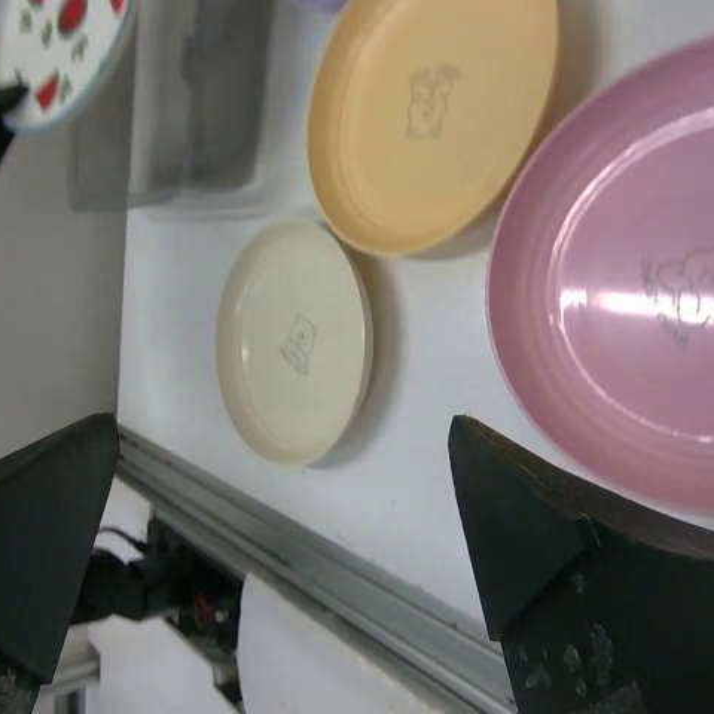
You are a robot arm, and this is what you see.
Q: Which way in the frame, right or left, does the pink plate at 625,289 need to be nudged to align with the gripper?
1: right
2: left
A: 2
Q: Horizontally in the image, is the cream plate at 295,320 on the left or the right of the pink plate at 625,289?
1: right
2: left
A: 2
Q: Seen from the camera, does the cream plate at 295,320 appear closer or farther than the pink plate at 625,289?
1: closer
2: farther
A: 2
